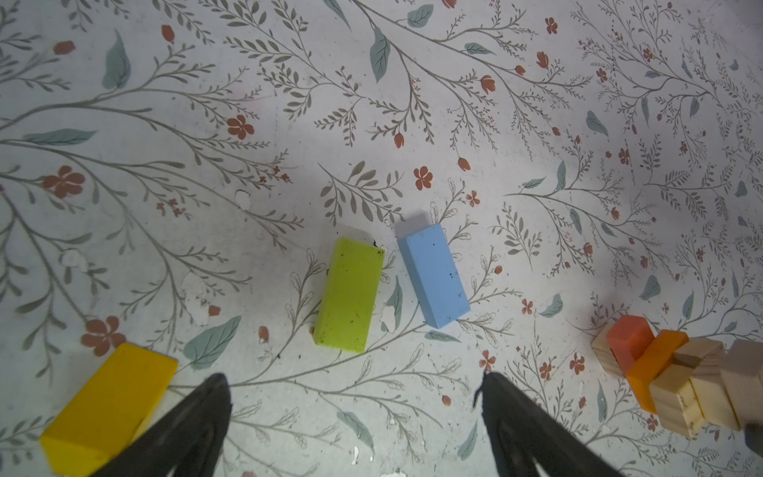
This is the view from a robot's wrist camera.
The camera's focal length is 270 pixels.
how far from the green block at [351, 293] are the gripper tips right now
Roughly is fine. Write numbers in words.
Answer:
seven centimetres
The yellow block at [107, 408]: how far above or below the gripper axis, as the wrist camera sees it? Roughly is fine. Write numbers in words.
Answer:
down three centimetres
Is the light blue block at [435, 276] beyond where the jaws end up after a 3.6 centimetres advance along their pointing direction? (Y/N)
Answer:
Y
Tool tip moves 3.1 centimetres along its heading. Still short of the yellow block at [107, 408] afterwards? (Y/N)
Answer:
N
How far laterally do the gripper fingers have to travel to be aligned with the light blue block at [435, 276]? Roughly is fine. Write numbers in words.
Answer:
right five centimetres
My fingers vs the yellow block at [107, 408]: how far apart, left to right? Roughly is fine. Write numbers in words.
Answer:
left eleven centimetres
